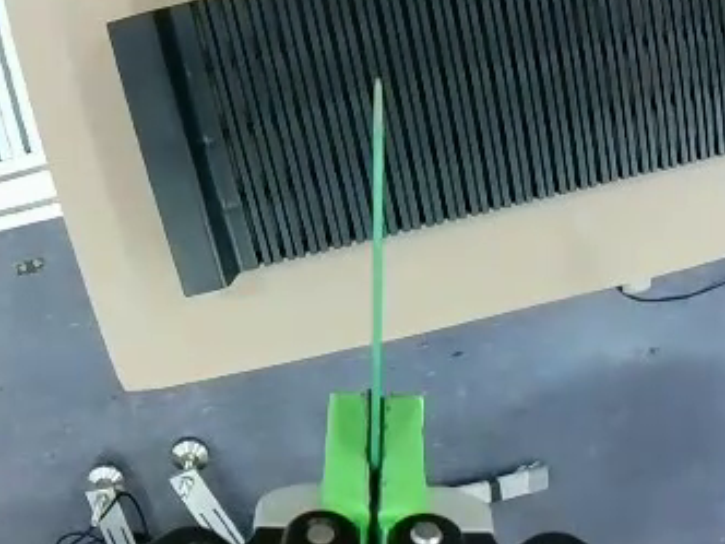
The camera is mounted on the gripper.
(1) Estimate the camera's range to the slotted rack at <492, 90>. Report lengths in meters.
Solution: approximately 0.494 meters
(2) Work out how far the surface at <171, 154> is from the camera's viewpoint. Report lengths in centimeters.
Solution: approximately 46.0 centimeters
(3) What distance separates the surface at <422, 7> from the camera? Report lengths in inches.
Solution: approximately 18.5 inches
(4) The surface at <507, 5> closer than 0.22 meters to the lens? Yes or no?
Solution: no
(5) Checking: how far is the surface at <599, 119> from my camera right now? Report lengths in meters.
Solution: approximately 0.508 meters
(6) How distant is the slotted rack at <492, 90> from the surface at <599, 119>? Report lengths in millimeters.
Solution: approximately 79 millimeters
